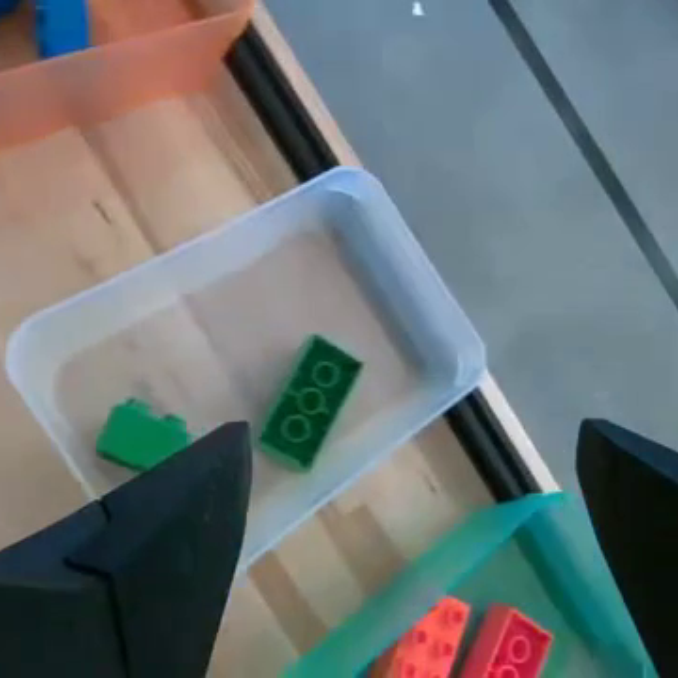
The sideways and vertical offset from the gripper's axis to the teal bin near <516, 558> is 81 mm right and 192 mm down.
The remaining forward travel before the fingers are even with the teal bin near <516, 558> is 196 mm.
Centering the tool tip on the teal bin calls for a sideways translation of 81 mm right.
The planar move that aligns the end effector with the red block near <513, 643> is 70 mm right and 211 mm down.
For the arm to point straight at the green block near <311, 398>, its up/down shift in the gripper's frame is 83 mm down.
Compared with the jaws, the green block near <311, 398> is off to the left.
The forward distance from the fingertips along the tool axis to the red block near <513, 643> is 152 mm.
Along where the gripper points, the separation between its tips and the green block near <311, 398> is 188 mm.
